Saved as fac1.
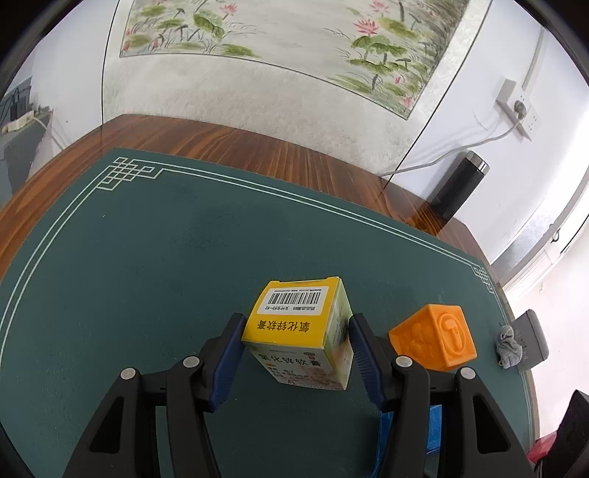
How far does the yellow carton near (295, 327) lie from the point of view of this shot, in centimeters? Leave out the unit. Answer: 9.8
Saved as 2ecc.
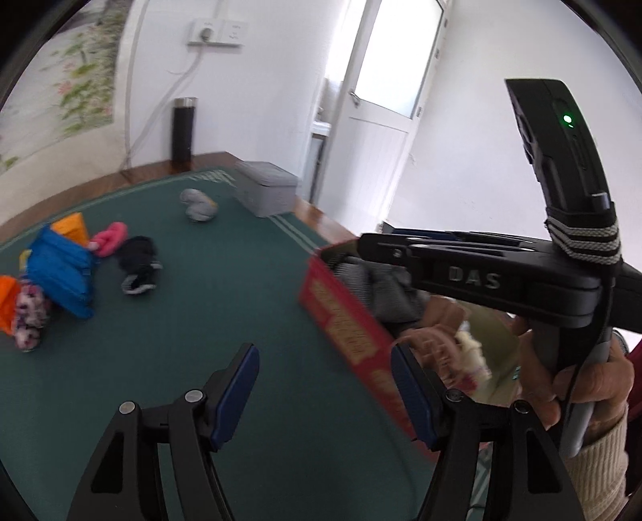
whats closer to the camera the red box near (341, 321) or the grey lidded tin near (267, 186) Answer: red box
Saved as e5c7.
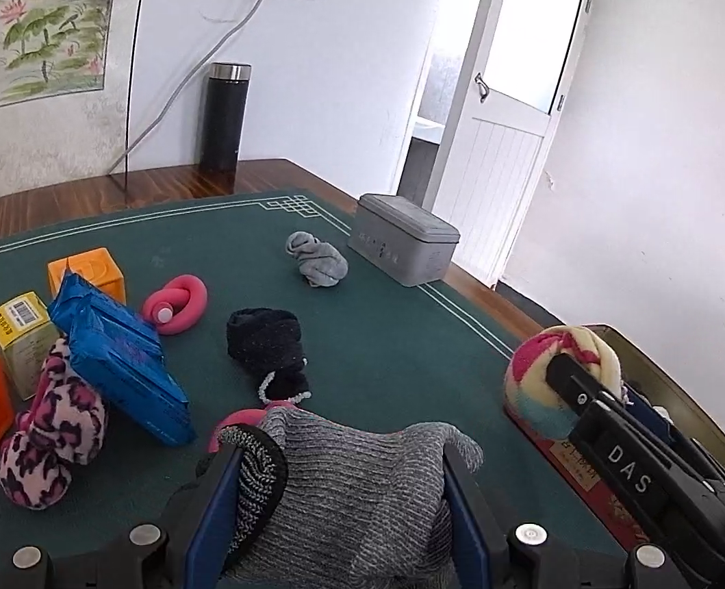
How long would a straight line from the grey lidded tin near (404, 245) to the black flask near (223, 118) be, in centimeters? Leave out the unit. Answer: 40.4
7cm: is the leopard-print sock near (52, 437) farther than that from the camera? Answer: yep
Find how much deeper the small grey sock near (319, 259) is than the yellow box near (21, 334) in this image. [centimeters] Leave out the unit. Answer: 21.1
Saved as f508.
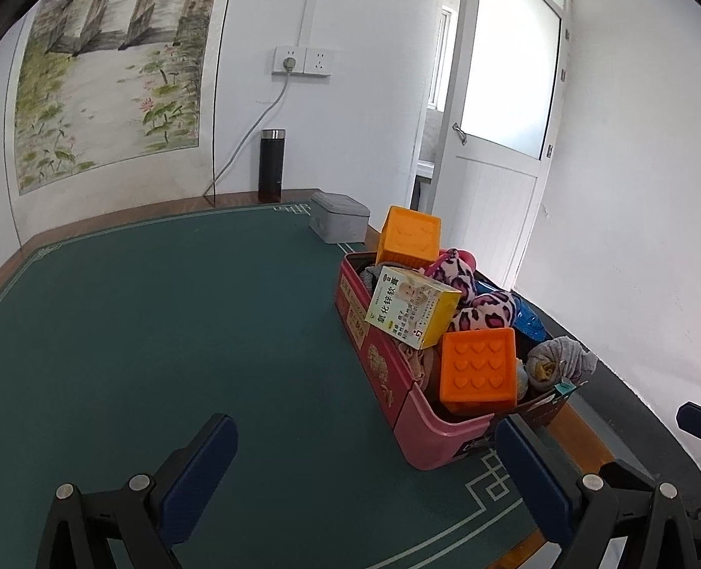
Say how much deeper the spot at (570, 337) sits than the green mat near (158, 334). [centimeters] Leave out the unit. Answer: 100.3
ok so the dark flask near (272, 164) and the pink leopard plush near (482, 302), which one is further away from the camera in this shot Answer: dark flask
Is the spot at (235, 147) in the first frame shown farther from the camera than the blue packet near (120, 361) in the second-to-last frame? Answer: yep
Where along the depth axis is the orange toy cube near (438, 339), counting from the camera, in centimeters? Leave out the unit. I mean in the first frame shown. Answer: 13.3
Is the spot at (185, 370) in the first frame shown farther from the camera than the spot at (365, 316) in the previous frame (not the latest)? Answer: nope
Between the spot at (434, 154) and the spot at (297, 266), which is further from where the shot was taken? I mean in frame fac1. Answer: spot at (434, 154)
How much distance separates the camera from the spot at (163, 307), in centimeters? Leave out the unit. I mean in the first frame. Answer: 13.5
